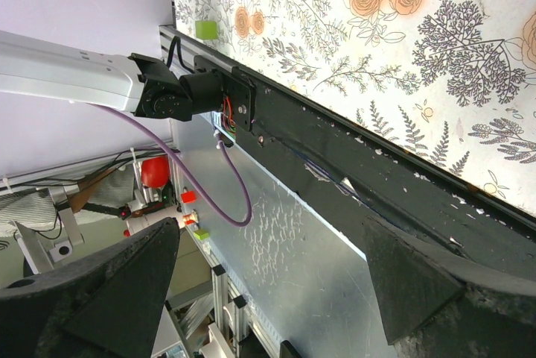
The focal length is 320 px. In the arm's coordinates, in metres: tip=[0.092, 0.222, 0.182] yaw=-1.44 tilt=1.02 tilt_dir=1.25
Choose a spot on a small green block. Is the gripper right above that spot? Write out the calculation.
Small green block: pixel (206, 31)
Spot straight below the gripper: (470, 142)
Gap right in the image ≈ -0.410 m
Gap up in the image ≈ 0.059 m
Image right, in the arm's axes = (cos(yaw), sin(yaw)) = (cos(-1.44), sin(-1.44)) = (0.130, -0.991)
Image up, in the arm's axes = (-sin(yaw), cos(yaw)) = (0.991, 0.130)
Move = gap right × image right + gap up × image up = -0.410 × (0.130, -0.991) + 0.059 × (0.991, 0.130) = (0.005, 0.414) m
New position = tip + move = (0.092, 0.222) + (0.005, 0.414) = (0.097, 0.636) m
Distance to move = √(0.005² + 0.414²) = 0.414 m
Lined up (within 0.02 m)? 0.414 ≥ 0.02, so no
